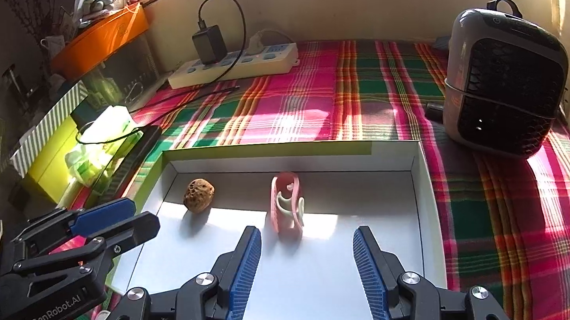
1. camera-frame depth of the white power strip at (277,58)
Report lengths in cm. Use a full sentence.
Relative to the camera, the white power strip at (277,58) sits at a depth of 34.2 centimeters.
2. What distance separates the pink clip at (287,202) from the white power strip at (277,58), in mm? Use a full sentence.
A string stretched from the pink clip at (287,202) to the white power strip at (277,58) would measure 257 millimeters.
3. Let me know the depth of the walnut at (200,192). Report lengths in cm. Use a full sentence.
The walnut at (200,192) appears at a camera distance of 18.9 centimeters.
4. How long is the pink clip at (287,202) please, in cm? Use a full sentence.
The maximum extent of the pink clip at (287,202) is roughly 4.7 centimeters.
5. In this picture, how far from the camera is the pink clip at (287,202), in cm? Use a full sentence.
In this image, the depth of the pink clip at (287,202) is roughly 17.8 centimeters.
